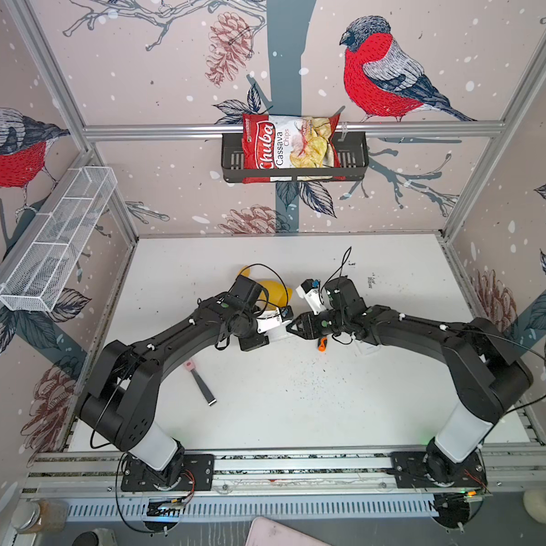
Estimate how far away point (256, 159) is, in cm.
89.4
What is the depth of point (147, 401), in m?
0.450
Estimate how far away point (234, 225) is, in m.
1.256
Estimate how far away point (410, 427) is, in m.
0.809
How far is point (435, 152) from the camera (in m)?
1.033
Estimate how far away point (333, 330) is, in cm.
78.6
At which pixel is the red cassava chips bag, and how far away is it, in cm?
(274, 146), 88.5 cm
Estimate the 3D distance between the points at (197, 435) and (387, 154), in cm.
96.6
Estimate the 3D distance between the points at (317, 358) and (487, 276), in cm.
61.4
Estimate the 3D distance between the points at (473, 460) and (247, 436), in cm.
52.2
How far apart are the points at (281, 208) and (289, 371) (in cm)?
57.5
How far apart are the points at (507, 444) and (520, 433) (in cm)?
5.0
